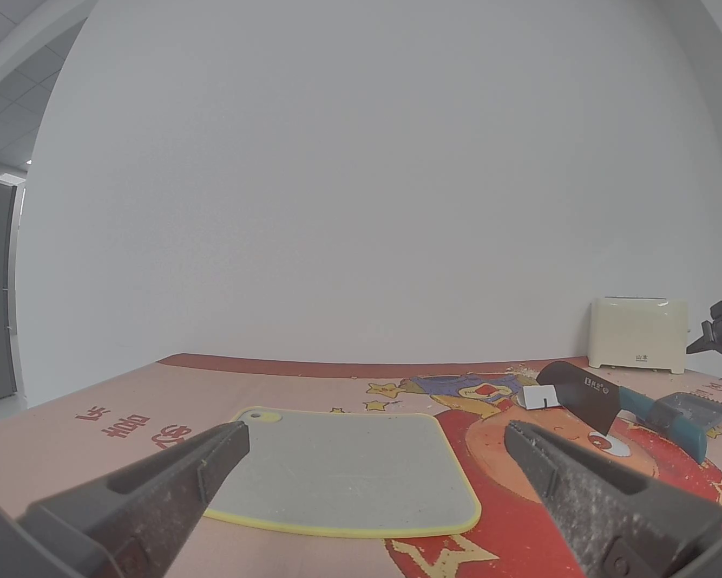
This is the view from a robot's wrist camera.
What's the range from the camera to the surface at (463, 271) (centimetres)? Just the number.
61.4

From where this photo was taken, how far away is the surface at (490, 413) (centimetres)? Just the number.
35.0

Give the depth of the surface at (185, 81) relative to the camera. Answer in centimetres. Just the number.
61.7

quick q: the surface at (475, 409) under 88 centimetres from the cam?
Yes.

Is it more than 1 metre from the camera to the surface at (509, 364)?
No.

